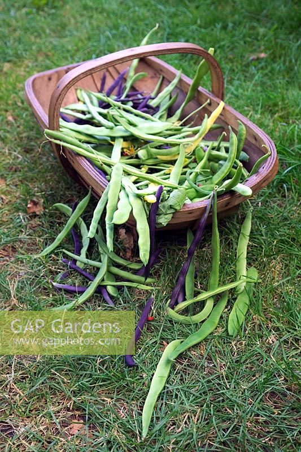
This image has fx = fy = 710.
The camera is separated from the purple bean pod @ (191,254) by 1.052 meters.
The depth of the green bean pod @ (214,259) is 1.037 meters.
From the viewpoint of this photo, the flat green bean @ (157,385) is 0.958 meters away.
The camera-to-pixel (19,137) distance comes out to 1.421 meters.
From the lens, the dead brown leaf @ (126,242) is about 1.120 meters away.
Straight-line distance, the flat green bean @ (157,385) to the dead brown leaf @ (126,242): 0.254 meters.
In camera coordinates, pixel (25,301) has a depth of 1.076 meters.
